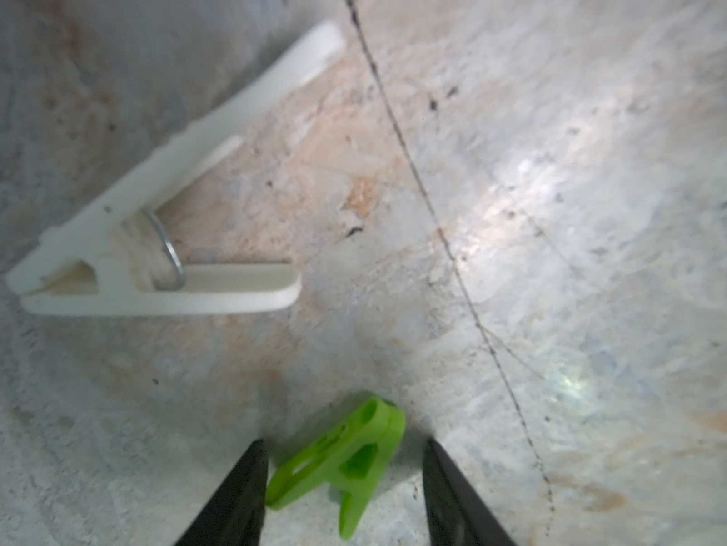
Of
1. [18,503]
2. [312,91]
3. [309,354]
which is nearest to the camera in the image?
[312,91]

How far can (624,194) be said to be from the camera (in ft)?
0.221

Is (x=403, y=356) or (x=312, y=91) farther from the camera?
(x=403, y=356)

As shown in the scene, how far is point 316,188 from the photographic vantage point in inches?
2.53

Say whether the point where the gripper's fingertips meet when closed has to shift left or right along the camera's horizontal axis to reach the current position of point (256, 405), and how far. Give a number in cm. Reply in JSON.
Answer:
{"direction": "left", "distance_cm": 2.4}

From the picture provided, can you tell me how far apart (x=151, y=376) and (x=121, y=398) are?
0.014m

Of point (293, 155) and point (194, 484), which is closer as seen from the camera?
point (293, 155)

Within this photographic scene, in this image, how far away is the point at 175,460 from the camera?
0.095 metres

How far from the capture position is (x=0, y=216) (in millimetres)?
64

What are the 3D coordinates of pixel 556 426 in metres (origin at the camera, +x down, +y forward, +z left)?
(0.042, 0.093, -0.056)

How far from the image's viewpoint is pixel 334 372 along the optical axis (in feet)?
0.274

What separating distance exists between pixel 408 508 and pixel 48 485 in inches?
5.09

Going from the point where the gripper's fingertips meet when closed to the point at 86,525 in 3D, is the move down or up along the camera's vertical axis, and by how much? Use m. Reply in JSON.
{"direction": "down", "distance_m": 0.040}

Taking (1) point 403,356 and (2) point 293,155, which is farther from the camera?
(1) point 403,356

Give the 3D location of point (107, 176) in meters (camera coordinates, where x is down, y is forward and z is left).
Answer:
(-0.019, 0.062, 0.055)

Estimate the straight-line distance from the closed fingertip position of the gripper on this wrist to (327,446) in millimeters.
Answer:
13

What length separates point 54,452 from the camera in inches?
3.66

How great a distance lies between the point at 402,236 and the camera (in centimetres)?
6.9

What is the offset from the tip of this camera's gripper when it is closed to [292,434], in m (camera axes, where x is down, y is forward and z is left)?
(-0.006, -0.003, 0.014)

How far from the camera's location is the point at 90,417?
0.287 ft

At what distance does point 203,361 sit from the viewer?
0.081 m

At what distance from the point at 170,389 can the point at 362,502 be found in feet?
0.210

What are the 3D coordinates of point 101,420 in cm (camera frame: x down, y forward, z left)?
(4.3, 8.8, 8.2)

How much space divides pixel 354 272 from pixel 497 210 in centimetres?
3.3

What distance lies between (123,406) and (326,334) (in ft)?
0.221

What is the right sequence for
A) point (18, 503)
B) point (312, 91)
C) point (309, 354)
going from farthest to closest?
point (18, 503)
point (309, 354)
point (312, 91)

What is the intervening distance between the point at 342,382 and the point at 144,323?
55mm
